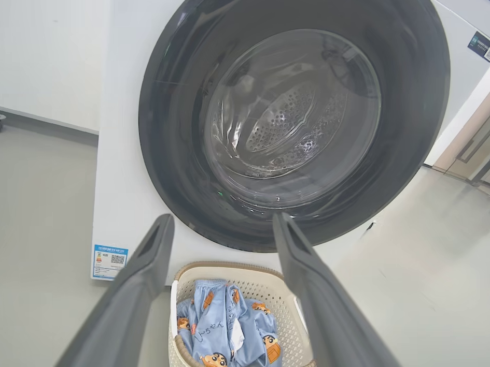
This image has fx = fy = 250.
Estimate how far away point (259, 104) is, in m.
0.423
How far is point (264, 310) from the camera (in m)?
0.532
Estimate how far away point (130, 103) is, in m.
0.348
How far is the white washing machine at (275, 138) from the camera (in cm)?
40.1
